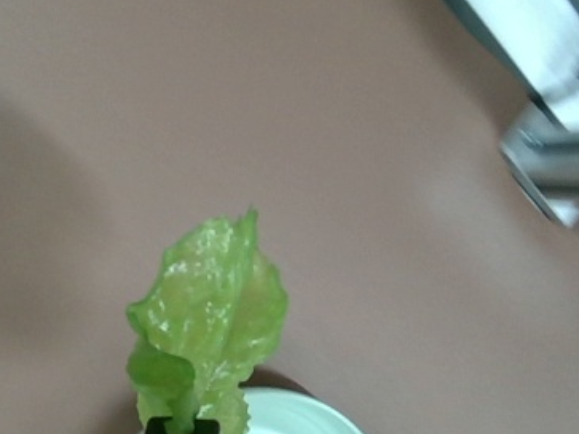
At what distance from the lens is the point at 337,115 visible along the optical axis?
38.6cm

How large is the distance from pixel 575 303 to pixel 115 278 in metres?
0.34

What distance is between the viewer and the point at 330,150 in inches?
15.19

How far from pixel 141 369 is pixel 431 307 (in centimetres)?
30.4

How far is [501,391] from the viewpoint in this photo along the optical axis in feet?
1.50

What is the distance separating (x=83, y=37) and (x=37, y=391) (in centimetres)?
19.2

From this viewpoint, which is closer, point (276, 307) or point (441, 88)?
point (276, 307)

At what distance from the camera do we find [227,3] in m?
0.35

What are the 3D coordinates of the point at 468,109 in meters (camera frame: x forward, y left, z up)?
(0.426, -0.116, 0.071)

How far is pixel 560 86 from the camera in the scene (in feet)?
1.46

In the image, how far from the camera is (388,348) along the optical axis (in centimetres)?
41.4

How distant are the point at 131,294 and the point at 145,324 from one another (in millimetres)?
189

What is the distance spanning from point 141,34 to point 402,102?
0.17 metres

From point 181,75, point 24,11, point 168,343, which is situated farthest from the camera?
point 181,75

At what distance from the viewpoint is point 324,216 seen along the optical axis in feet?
1.27

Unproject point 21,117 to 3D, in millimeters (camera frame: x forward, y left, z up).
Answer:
(309, 139, 52)

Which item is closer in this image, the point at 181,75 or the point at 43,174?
the point at 43,174

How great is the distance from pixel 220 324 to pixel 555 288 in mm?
379

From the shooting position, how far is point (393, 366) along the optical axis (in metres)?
0.42

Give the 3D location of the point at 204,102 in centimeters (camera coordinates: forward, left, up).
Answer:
(35.0, 4.9, 6.4)

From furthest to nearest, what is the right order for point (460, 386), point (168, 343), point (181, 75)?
point (460, 386) > point (181, 75) > point (168, 343)

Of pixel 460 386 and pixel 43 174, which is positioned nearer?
pixel 43 174

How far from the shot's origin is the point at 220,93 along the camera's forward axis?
13.92 inches
